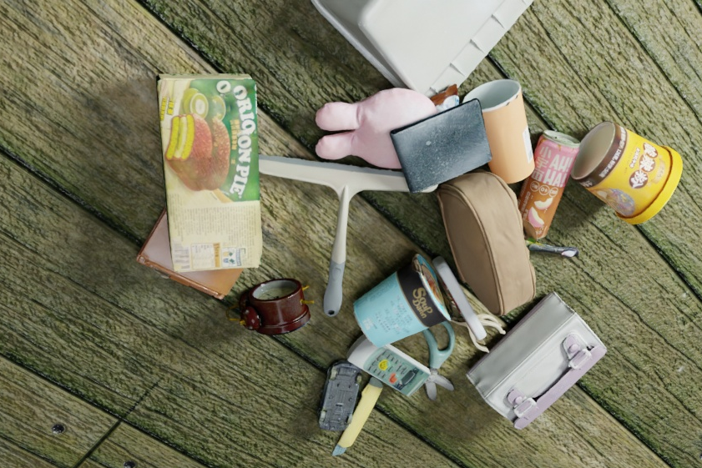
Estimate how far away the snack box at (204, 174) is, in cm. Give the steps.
Opposite edges: (206, 75), (215, 270)
Real span ≈ 24.3 cm
Span in pixels = √((215 - 206)² + (270 - 75)²) = 195 px
Focal length ≈ 770 px
Depth = focal length × real span / span in pixels = 770 × 24.3 / 195 = 96.0 cm
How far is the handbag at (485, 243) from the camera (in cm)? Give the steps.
Opposite edges: (470, 172), (507, 314)
Real span ≈ 20.3 cm
Span in pixels = √((507 - 470)² + (314 - 172)²) = 147 px
Depth = focal length × real span / span in pixels = 770 × 20.3 / 147 = 106.3 cm
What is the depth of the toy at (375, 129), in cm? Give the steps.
Opposite edges: (316, 113), (436, 113)
Real span ≈ 15.6 cm
Span in pixels = 436 - 316 = 120 px
Depth = focal length × real span / span in pixels = 770 × 15.6 / 120 = 100.1 cm
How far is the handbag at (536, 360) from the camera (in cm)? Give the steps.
Opposite edges: (489, 406), (580, 316)
Real span ≈ 20.5 cm
Span in pixels = √((580 - 489)² + (406 - 316)²) = 128 px
Depth = focal length × real span / span in pixels = 770 × 20.5 / 128 = 123.3 cm
